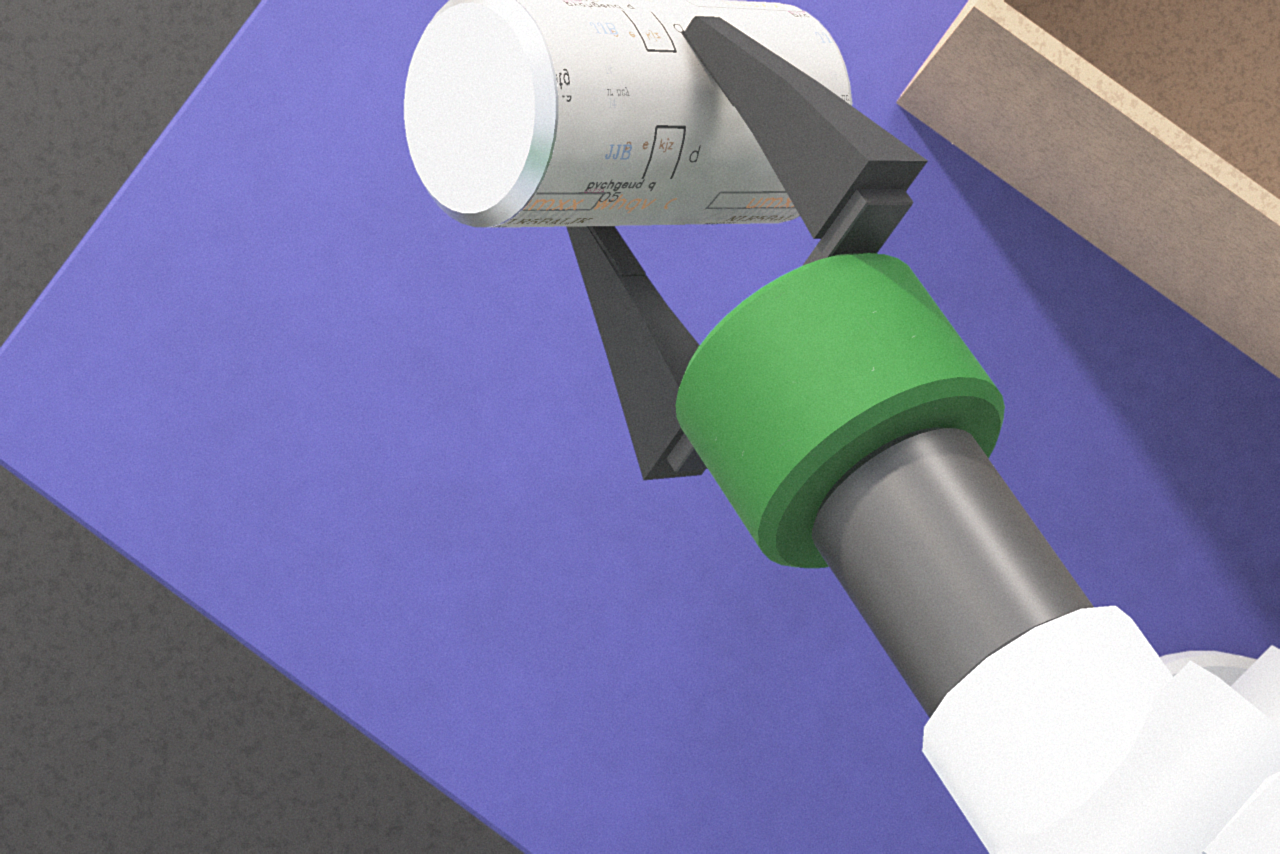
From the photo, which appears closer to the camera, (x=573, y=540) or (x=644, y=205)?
(x=644, y=205)

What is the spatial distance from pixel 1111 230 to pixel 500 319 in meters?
0.228

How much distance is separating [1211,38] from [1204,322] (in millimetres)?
107

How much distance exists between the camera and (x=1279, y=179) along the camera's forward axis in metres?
1.135

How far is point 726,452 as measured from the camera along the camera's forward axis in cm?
79.9

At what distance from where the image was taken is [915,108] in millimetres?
1121

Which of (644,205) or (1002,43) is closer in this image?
(644,205)

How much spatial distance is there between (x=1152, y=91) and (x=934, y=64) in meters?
0.141

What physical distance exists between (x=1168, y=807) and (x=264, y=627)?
493mm

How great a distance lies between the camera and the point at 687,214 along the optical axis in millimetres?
871

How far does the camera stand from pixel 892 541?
30.42 inches

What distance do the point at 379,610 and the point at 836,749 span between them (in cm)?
17.9

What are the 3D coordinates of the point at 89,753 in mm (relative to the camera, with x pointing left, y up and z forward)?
(350, -207, 1916)

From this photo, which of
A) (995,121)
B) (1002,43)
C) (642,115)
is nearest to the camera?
(642,115)

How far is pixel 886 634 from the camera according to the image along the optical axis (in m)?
0.777

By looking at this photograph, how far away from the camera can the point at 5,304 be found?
6.307 feet

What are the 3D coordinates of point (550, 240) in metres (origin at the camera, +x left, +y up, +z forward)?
(0.034, 0.070, 1.131)

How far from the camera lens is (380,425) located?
112.8cm

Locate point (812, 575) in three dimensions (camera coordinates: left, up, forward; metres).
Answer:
(-0.065, -0.056, 1.130)

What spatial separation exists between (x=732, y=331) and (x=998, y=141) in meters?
0.309

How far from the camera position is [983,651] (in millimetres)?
753

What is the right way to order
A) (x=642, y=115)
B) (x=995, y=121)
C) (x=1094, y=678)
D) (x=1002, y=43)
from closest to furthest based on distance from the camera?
(x=1094, y=678), (x=642, y=115), (x=1002, y=43), (x=995, y=121)
